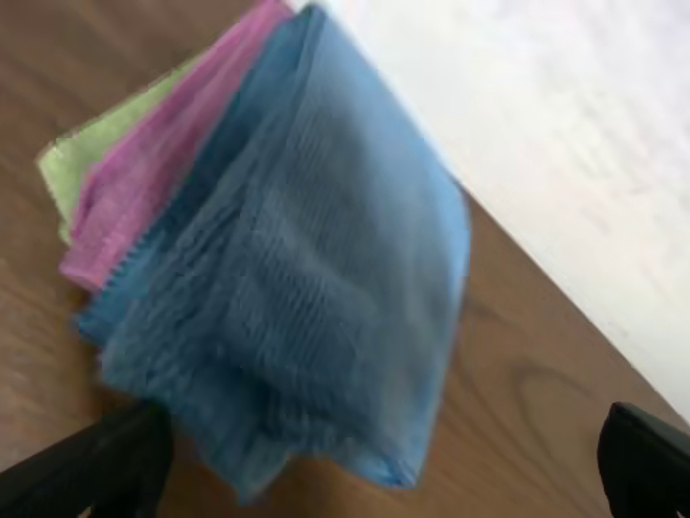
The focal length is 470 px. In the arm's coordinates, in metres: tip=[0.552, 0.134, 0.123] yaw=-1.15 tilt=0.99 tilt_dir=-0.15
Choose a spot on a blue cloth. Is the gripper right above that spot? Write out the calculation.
Blue cloth: at (270, 317)
Going straight down, the gripper lands at: (261, 421)
Error right in the picture ≈ -0.005 m
Error up in the picture ≈ 0.028 m
Picture right, in the arm's axes = (cos(yaw), sin(yaw)) = (cos(-1.15), sin(-1.15)) = (0.408, -0.913)
Picture up, in the arm's axes = (-sin(yaw), cos(yaw)) = (0.913, 0.408)
Move = error right · picture right + error up · picture up = -0.005 · (0.408, -0.913) + 0.028 · (0.913, 0.408) = (0.024, 0.016) m
New position = tip + move = (0.552, 0.134) + (0.024, 0.016) = (0.576, 0.150) m
Length of the move = √(0.024² + 0.016²) = 0.029 m
Lined up (within 0.02 m)? 0.029 ≥ 0.02, so no
